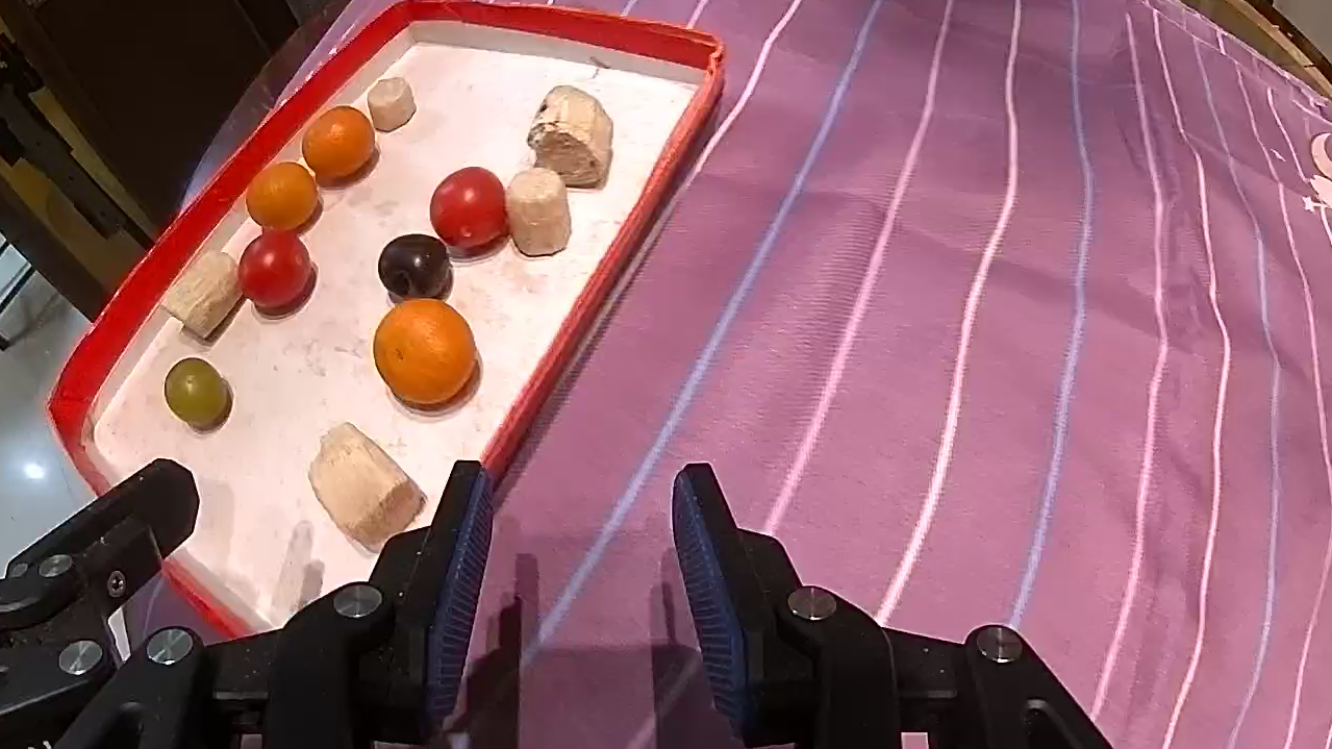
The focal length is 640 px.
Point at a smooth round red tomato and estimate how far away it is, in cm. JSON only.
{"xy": [468, 208], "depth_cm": 23.7}
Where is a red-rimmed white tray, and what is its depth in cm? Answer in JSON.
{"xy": [265, 551], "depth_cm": 19.4}
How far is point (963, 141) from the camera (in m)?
0.245
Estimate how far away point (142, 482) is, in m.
0.105
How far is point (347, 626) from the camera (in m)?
0.071
